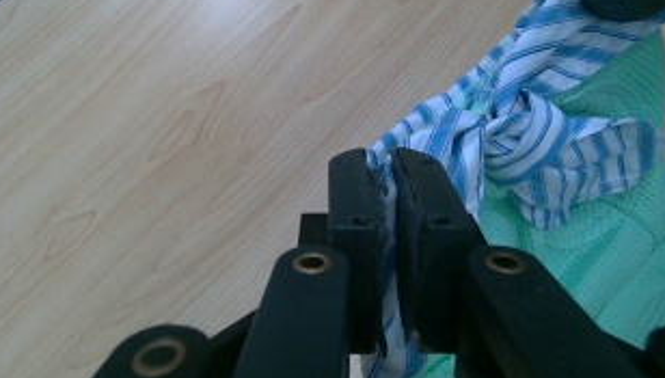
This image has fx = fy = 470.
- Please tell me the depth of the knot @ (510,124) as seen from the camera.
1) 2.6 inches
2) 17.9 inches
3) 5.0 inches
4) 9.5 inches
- 3) 5.0 inches
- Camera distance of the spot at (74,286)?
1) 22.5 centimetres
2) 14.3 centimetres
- 1) 22.5 centimetres
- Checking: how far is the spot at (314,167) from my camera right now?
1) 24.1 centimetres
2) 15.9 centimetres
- 1) 24.1 centimetres
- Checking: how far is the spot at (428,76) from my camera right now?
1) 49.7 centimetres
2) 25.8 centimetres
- 2) 25.8 centimetres
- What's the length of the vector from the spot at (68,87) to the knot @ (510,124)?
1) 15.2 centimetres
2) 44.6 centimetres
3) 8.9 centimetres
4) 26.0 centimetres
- 4) 26.0 centimetres
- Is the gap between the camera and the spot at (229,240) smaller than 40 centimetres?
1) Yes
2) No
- 1) Yes
